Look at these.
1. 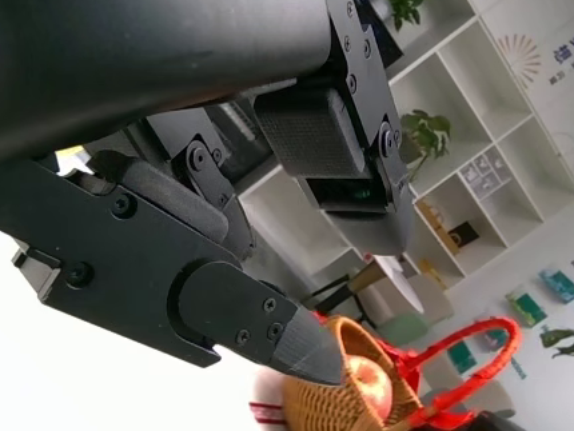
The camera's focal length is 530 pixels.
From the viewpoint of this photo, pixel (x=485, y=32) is 3.51 metres away.
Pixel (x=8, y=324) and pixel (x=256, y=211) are 3.74 metres apart.
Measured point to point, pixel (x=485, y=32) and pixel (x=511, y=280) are 1.77 metres apart.
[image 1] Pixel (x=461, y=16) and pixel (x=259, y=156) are 1.77 metres apart.
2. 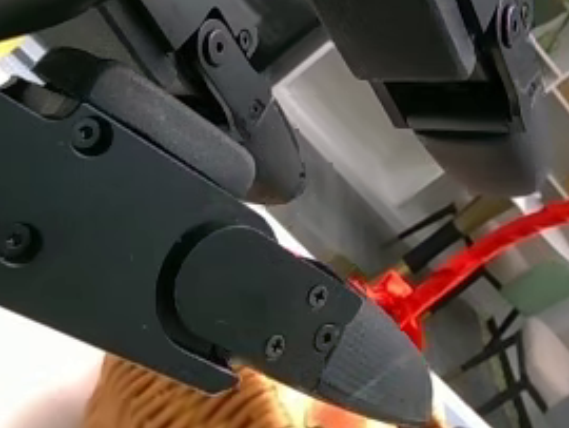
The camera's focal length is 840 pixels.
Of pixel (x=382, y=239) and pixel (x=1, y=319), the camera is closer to pixel (x=1, y=319).
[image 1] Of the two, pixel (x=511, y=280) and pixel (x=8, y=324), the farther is pixel (x=511, y=280).
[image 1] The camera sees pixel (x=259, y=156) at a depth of 4.01 metres.
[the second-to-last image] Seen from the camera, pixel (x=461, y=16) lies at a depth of 3.64 metres.
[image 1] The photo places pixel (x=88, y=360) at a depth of 0.34 metres.
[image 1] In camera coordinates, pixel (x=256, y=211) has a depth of 4.04 metres.
